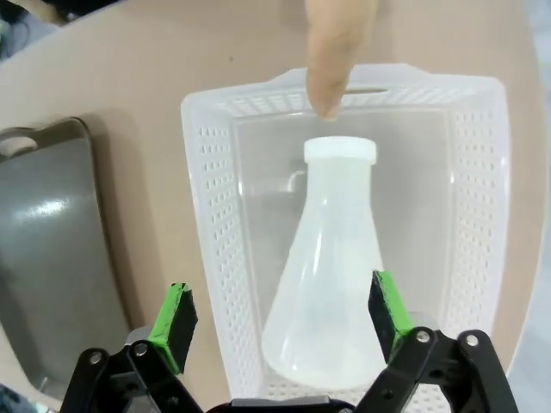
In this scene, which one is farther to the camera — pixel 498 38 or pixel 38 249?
pixel 38 249

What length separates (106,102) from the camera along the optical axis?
26.5 cm

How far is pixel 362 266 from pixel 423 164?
0.370ft

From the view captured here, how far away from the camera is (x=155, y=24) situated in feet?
0.802

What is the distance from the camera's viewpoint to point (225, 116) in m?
0.235

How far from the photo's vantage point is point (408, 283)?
0.270 m

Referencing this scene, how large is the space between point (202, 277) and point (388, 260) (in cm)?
17.5

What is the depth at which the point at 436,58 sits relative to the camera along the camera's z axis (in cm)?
22.5

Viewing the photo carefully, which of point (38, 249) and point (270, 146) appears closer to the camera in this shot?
point (270, 146)

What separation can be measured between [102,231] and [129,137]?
0.312 ft

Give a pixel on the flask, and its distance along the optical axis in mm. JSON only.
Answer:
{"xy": [332, 275], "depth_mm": 200}

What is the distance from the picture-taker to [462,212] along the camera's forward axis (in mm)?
234

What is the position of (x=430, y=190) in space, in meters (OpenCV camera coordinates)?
(0.134, -0.020, 0.250)

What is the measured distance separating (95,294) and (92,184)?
128mm

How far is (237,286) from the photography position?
0.248 meters

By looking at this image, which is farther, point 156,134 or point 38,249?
point 38,249

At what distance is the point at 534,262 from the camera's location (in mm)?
250

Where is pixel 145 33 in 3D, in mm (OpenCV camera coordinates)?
(-126, -173, 247)
